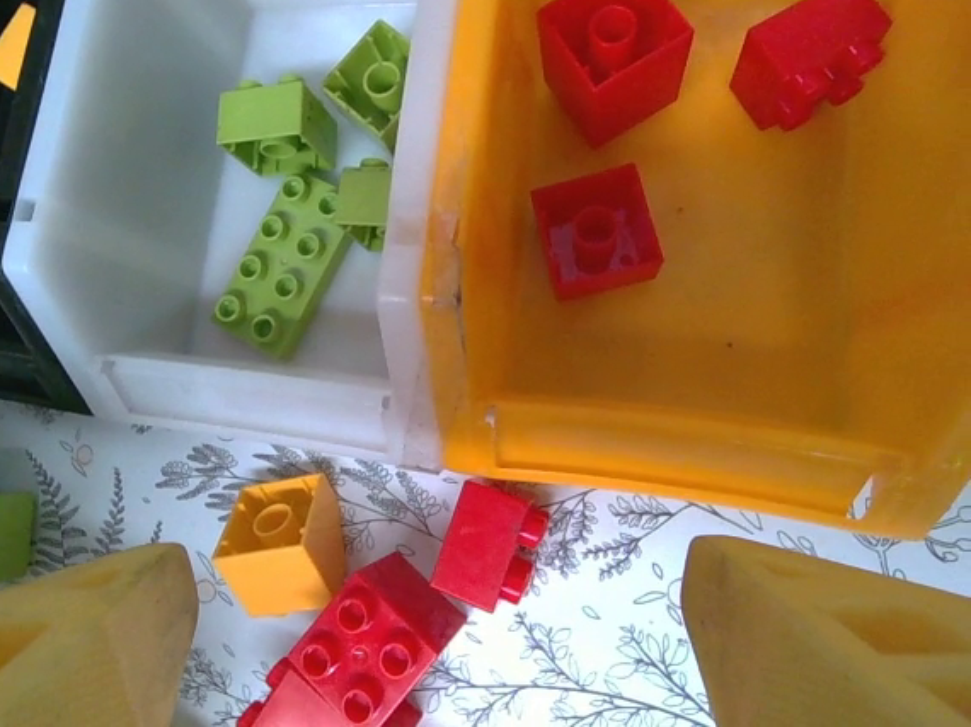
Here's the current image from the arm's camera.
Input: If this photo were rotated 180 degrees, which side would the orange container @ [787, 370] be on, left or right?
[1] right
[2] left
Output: 2
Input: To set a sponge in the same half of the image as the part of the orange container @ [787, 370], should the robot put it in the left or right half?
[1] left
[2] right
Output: 2
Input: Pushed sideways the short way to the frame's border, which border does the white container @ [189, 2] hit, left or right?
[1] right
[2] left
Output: 2
